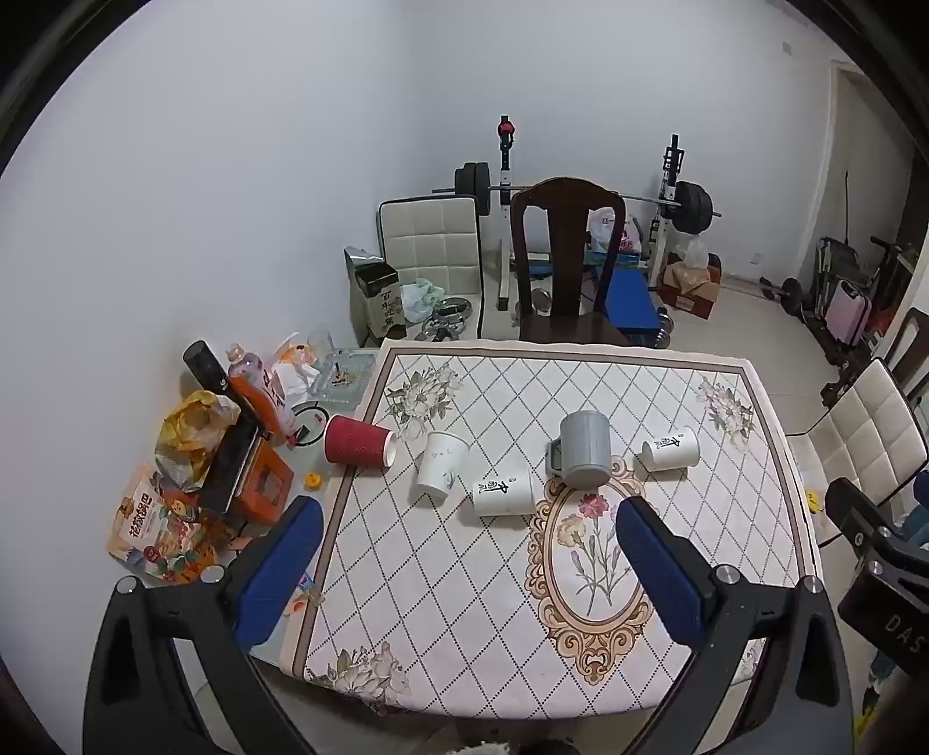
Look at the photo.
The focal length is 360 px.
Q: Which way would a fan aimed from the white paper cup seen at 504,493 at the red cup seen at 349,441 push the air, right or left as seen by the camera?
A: left
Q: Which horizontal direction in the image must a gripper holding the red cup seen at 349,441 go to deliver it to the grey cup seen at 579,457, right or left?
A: right
